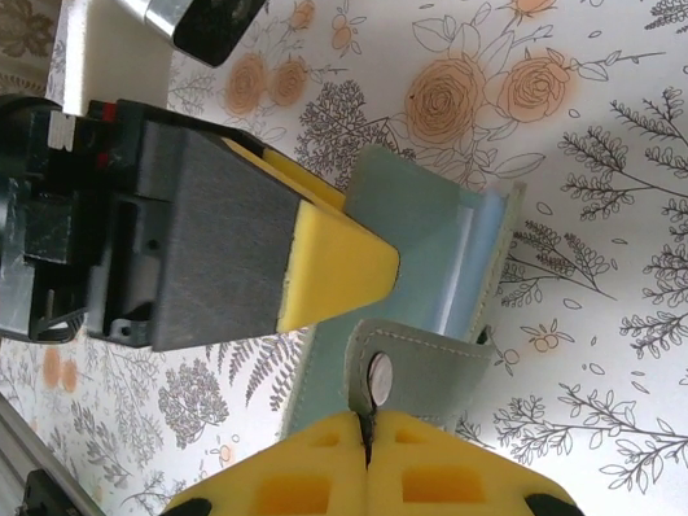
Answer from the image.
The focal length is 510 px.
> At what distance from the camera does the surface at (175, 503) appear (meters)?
about 0.063 m
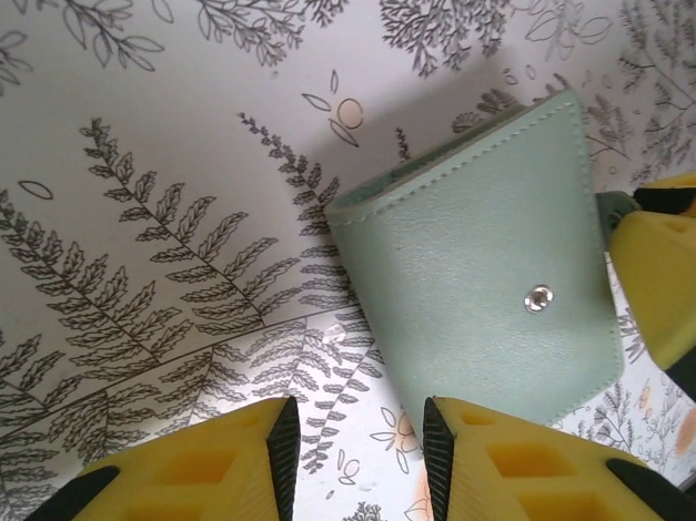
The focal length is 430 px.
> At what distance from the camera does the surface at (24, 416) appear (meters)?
about 0.083 m
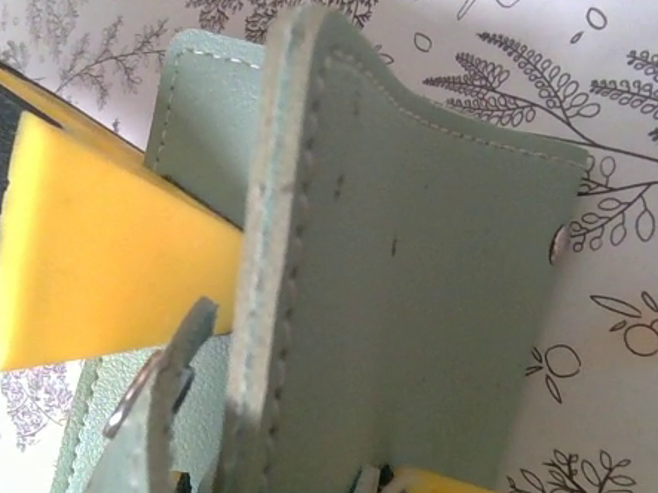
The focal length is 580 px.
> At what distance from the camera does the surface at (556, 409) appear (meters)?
about 0.101 m
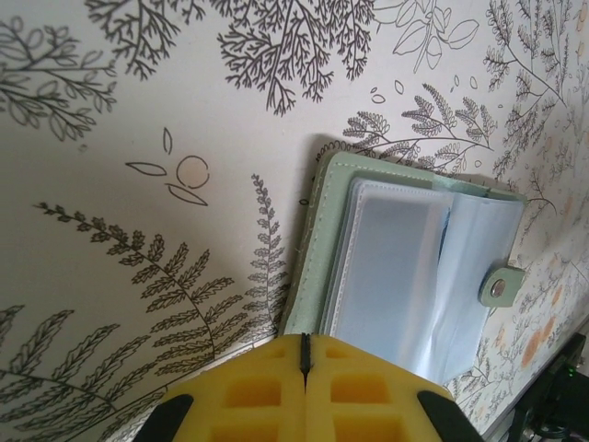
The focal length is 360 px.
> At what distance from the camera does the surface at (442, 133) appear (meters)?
about 0.135 m
